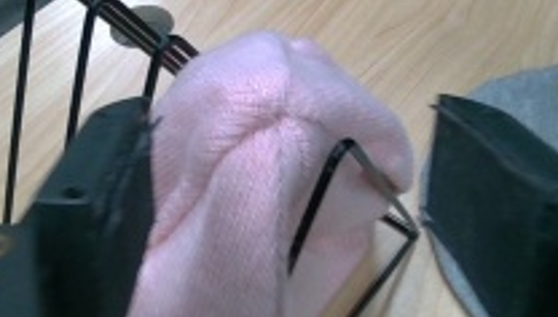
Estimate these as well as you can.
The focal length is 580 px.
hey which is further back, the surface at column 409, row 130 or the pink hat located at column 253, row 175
I think the surface at column 409, row 130.
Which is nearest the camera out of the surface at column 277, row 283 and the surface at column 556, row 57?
The surface at column 277, row 283.
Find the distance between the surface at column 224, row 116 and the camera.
Maybe 13.0cm.
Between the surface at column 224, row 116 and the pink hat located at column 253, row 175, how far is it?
Around 1.5cm.
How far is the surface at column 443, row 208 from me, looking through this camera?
About 10.1cm.
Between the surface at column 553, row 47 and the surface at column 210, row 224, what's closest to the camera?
The surface at column 210, row 224 is closer to the camera.
